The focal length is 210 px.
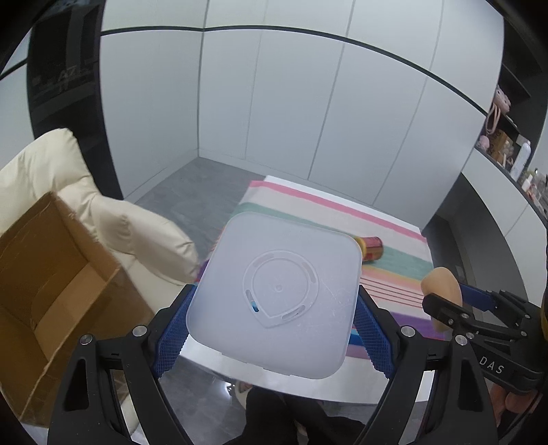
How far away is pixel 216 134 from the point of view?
138.0 cm

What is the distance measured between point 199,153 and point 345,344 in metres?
1.73

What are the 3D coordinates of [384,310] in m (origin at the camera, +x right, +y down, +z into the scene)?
(0.052, 0.037, 0.084)

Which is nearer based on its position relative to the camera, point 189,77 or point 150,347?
point 150,347

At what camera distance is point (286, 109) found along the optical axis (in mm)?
1096

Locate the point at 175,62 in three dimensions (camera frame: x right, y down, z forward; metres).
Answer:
(-0.574, -1.003, 0.843)

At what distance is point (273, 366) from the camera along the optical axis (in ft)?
0.27

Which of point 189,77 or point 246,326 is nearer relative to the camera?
point 246,326

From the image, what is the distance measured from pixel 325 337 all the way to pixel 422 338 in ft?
0.15

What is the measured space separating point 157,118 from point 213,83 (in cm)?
44.6

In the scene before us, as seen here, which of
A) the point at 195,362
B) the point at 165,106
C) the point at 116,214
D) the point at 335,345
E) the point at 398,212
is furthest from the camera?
the point at 398,212

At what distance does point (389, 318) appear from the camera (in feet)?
0.26

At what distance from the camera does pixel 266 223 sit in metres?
0.12

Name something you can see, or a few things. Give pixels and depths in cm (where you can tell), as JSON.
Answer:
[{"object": "open cardboard box", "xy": [51, 274]}, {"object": "cream chair", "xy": [44, 164]}, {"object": "translucent square lid", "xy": [277, 298], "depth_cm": 9.8}]

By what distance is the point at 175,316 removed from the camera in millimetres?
81

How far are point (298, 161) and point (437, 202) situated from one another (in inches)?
38.44

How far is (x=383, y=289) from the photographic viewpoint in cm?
40.7

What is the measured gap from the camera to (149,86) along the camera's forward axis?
0.79 metres
